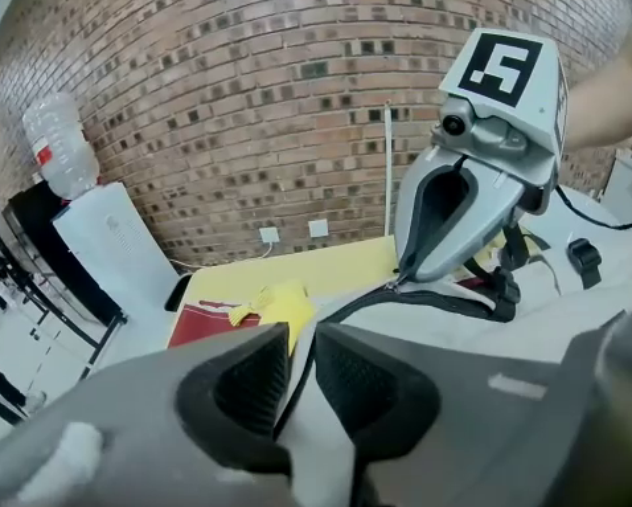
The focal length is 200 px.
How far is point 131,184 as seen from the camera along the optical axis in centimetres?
73.5

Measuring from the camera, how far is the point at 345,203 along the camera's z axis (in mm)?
879

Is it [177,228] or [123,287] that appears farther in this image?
[177,228]

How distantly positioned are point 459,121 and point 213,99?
2.612 feet

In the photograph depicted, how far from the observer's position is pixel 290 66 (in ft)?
1.629

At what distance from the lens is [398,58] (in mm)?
479

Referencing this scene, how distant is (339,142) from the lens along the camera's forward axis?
2.271 feet

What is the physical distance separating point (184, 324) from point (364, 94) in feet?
2.674

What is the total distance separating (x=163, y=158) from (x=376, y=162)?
928 mm

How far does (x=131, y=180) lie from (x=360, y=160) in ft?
3.644

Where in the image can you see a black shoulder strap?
(439, 301)

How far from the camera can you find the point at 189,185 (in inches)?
30.58

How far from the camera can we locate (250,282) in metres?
0.286

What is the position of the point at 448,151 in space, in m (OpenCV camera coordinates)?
(0.112, -0.081, 0.138)

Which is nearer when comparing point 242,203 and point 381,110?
point 381,110

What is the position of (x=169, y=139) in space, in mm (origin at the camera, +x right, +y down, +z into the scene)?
(-608, -464, 622)

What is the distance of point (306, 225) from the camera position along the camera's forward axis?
0.956 m

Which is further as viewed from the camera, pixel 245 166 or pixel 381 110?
pixel 245 166
